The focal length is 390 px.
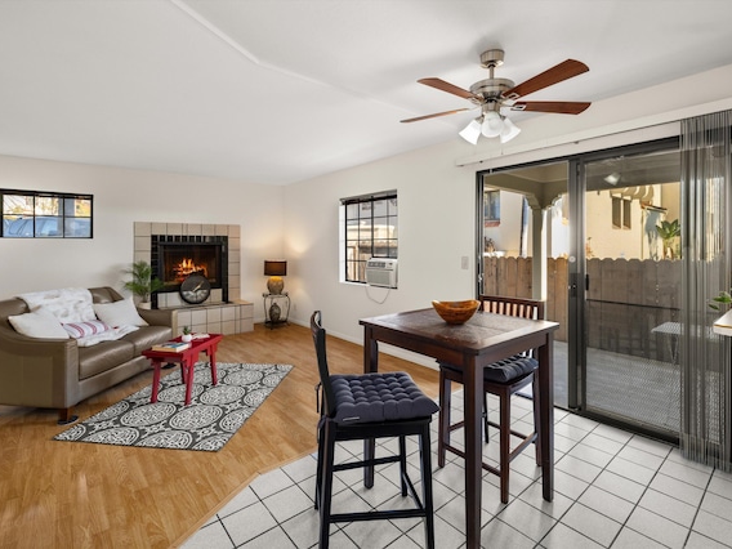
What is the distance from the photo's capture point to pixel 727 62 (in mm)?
2268

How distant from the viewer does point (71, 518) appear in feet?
6.23

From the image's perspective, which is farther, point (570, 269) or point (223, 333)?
point (223, 333)

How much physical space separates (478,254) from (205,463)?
279 cm

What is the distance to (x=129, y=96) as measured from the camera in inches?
115

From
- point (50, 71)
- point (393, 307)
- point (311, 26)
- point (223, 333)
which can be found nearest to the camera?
point (311, 26)

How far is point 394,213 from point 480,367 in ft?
11.2

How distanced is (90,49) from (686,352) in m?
4.03

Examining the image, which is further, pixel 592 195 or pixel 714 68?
pixel 592 195

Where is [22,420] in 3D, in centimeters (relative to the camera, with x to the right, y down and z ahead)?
(-255, 109, 296)

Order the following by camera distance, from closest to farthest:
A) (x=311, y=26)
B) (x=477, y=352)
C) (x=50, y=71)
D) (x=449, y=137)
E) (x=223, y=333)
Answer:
(x=477, y=352)
(x=311, y=26)
(x=50, y=71)
(x=449, y=137)
(x=223, y=333)

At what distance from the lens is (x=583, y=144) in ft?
9.60

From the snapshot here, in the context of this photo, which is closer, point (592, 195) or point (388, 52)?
point (388, 52)

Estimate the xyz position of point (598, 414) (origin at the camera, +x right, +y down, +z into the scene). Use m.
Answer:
(1.76, 1.06, 2.93)

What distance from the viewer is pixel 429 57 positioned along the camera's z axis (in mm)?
2272

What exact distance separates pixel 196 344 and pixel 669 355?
3.68 metres

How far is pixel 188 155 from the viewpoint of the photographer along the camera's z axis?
4.65 metres

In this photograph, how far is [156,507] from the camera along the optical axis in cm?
198

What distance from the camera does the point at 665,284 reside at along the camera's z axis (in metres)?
2.65

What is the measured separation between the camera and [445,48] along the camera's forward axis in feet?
7.10

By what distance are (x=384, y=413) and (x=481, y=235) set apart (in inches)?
101

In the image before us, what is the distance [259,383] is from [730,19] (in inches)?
159

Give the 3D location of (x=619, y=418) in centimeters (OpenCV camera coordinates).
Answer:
(186, 106, 284)
